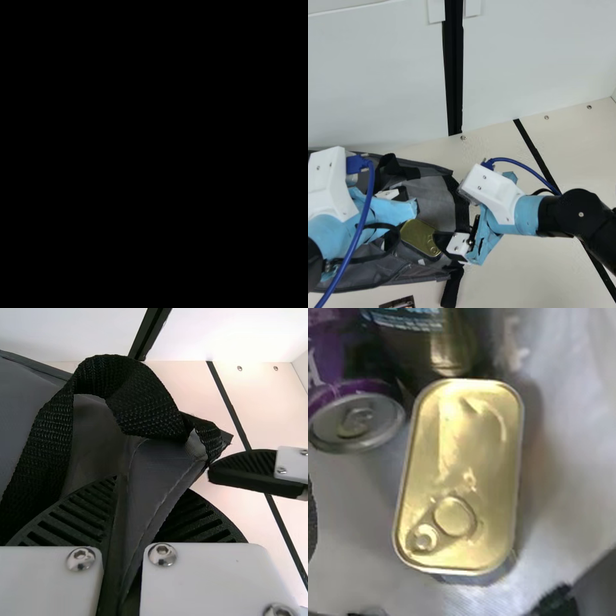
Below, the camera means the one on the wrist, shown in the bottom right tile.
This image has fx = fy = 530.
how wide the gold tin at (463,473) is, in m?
Around 0.055 m across.

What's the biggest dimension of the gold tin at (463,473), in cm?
9.6 cm or so.

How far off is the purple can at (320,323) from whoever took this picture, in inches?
10.9 in from the camera.

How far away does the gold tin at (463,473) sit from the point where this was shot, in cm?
I'd estimate 24.8 cm.

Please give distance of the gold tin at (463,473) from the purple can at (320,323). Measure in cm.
Close to 11.6 cm.

